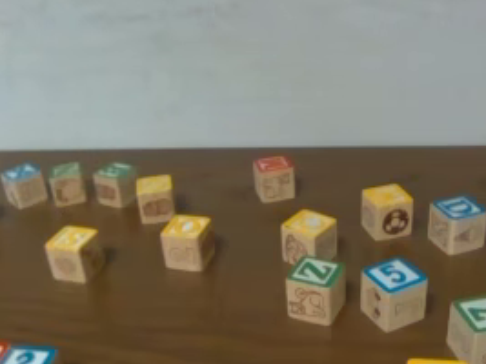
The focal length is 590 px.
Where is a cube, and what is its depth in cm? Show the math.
Location: (395, 283)
Opposite edges: (394, 259), (394, 330)
Apparent span = 330 - 259 = 71 px
Actual span ≈ 4.4 cm
Depth = focal length * actual span / apparent span = 590 * 4.4 / 71 = 36.6 cm
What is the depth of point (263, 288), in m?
0.418
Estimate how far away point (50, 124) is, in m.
0.671
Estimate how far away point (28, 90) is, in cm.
65.4
